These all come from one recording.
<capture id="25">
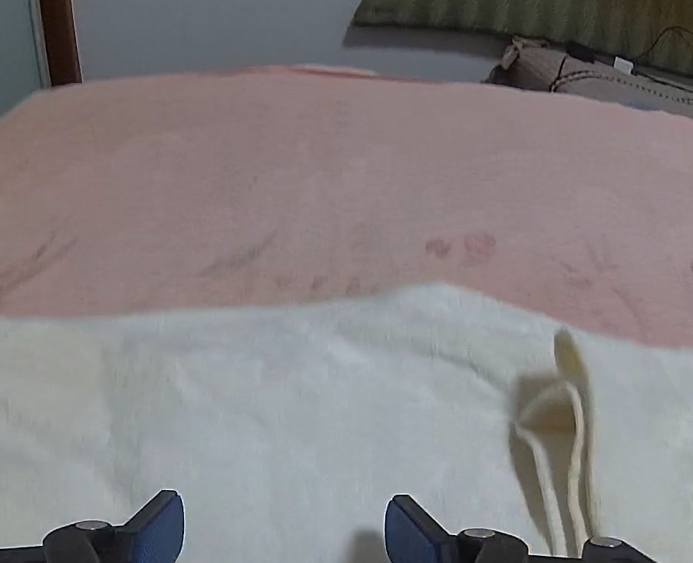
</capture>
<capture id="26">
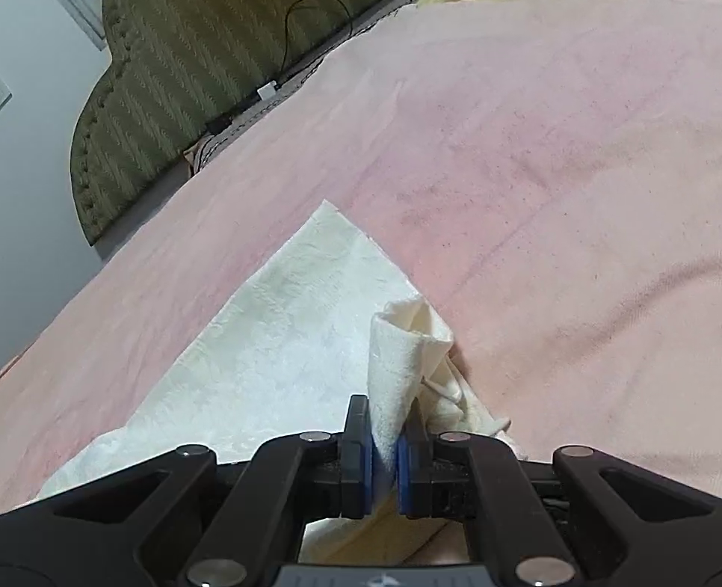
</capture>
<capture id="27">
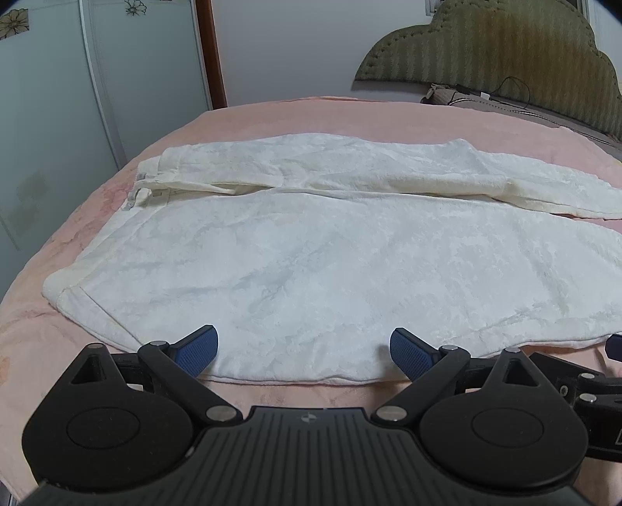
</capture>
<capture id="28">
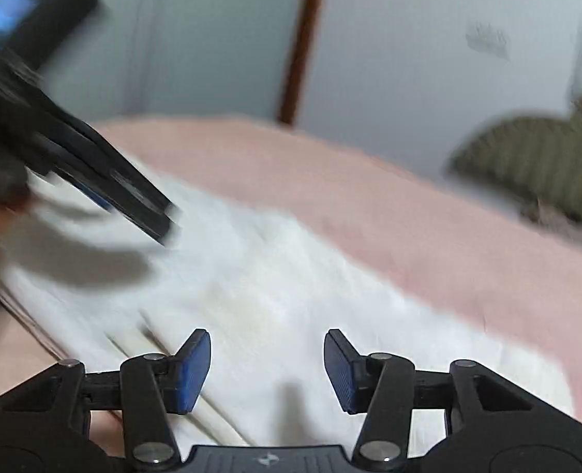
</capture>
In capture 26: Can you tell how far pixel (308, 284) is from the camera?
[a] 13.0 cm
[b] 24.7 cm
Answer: b
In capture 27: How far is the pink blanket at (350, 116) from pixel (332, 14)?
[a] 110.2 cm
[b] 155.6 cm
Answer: a
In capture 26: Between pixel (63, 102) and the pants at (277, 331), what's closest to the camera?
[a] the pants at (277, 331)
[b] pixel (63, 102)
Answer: a
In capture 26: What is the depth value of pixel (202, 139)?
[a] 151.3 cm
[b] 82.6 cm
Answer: a
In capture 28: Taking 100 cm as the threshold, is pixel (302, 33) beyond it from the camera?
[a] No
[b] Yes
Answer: b
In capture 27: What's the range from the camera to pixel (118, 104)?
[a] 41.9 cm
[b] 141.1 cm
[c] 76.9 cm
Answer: c
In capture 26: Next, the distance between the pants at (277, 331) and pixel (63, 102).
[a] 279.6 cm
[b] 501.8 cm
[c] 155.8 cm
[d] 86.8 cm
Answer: c
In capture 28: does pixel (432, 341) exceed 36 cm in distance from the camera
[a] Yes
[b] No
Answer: b
